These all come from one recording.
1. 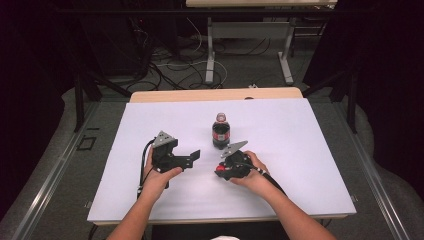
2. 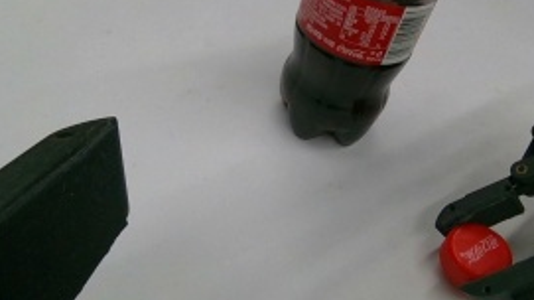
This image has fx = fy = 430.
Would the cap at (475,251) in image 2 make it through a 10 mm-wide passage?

Nope

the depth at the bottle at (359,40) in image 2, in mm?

Roughly 199 mm from the viewpoint.

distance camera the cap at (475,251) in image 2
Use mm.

196 mm.

